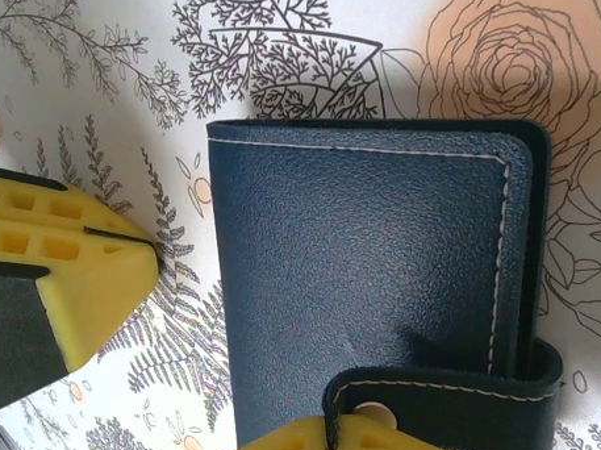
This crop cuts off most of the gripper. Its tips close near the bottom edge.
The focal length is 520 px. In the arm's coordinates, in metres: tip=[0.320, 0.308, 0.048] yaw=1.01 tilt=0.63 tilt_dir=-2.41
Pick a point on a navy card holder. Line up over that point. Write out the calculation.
Navy card holder: pixel (360, 274)
Spot straight below the gripper: (415, 363)
Error right in the picture ≈ -0.003 m
Error up in the picture ≈ 0.028 m
Picture right, in the arm's axes = (cos(yaw), sin(yaw)) = (cos(1.01), sin(1.01)) = (0.532, 0.847)
Picture up, in the arm's axes = (-sin(yaw), cos(yaw)) = (-0.847, 0.532)
Move = error right · picture right + error up · picture up = -0.003 · (0.532, 0.847) + 0.028 · (-0.847, 0.532) = (-0.025, 0.012) m
New position = tip + move = (0.320, 0.308) + (-0.025, 0.012) = (0.295, 0.320) m
Length of the move = √((-0.025)² + 0.012²) = 0.028 m
Lined up before moving (within 0.02 m)? 0.028 ≥ 0.02, so no
